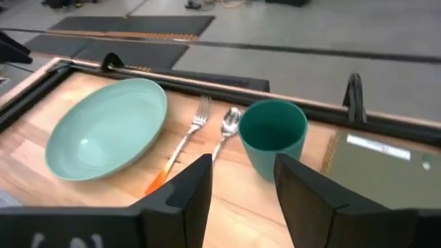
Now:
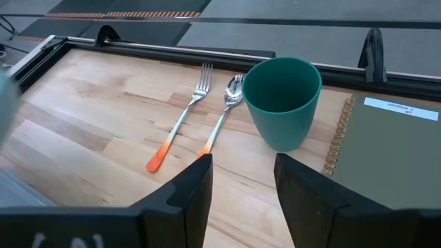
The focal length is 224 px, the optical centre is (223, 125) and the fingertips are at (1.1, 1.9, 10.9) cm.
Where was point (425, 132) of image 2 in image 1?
[398, 169]
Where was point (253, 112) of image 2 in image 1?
[248, 149]
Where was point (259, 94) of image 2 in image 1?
[252, 133]
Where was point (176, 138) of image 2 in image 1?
[175, 166]
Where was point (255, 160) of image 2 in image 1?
[248, 190]
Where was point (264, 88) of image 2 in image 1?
[257, 128]
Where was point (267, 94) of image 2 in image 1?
[259, 134]
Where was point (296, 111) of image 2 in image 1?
[285, 150]
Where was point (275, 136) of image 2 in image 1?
[267, 169]
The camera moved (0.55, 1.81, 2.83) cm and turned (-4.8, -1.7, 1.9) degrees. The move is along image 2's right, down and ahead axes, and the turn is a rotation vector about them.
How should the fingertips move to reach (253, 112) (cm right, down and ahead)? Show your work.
Match in image 1: (248, 149)
Lens distortion: small
With the camera's turn undone = (248, 149) rotated by (4.8, 1.7, -1.9) degrees = (255, 129)
Parallax in y = 129 − 112 = 17 px
Pixels from centre = 129 − 125 = 4 px
Depth = (focal length × move down − pixels from centre × move ahead) ÷ parallax = (224 × 1.81 − 4 × 2.83) ÷ 17 = (405.44 − 11.32) ÷ 17 = 394.12 ÷ 17 = 23.2 cm
Right of the camera = (x − centre x) × depth ÷ focal length = (253 − 223) × 23.2 ÷ 224 = 3.1 cm
Down from the camera = (y − centre y) × depth ÷ focal length = (112 − 125) × 23.2 ÷ 224 = -1.3 cm
From the fingertips = (right, down, depth) − fingertips = (3.1, -1.3, 23.2) − (1.1, 1.9, 10.9) = (2.0, -3.2, 12.3) cm
Between the fingers? no
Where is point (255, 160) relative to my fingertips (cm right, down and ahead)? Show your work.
Match in image 1: (248, 190)
Lens distortion: small
With the camera's turn undone = (248, 190) rotated by (4.8, 1.7, -1.9) degrees = (256, 169)
Parallax in y = 169 − 160 = 9 px, too small to triangulate
Estimated depth ≈ 29.7 cm
Right of the camera = (x − centre x) × depth ÷ focal length = (255 − 223) × 29.7 ÷ 224 = 4.2 cm
Down from the camera = (y − centre y) × depth ÷ focal length = (160 − 125) × 29.7 ÷ 224 = 4.6 cm
From the fingertips = (right, down, depth) − fingertips = (4.2, 4.6, 29.7) − (1.1, 1.9, 10.9) = (3.1, 2.7, 18.8) cm
Between the fingers? no
